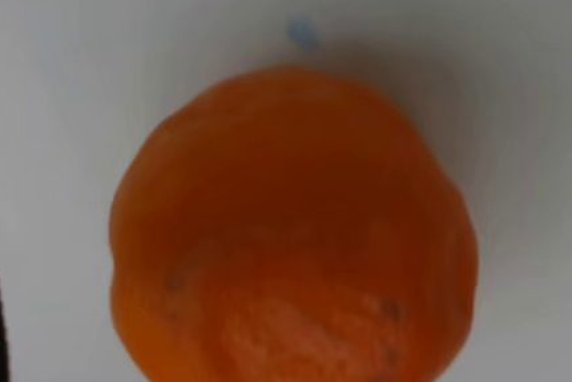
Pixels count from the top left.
What distance along the pointing axis separates the jaws from the orange fruit located at x=290, y=226 in metres? Leave out the unit.
Answer:
0.025
Estimate the left/right move needed to align the gripper with the orange fruit located at x=290, y=226. Measure in metres. Leave out the unit. Count left as positive.
Answer:
0.003
